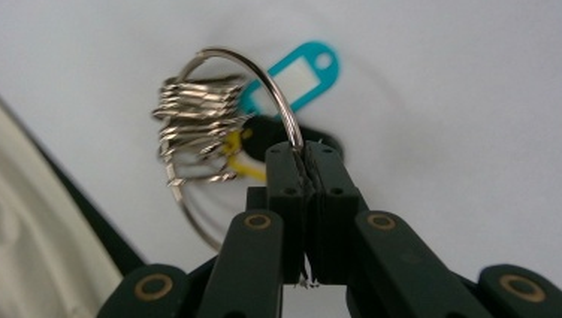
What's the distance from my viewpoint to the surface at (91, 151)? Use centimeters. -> roughly 18.1 centimeters
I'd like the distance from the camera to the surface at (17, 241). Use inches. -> roughly 10.2 inches
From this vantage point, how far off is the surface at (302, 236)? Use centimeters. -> roughly 8.3 centimeters
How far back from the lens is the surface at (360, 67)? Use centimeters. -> roughly 13.7 centimeters
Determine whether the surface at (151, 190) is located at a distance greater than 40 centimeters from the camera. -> no
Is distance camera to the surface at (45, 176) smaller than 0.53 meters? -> yes
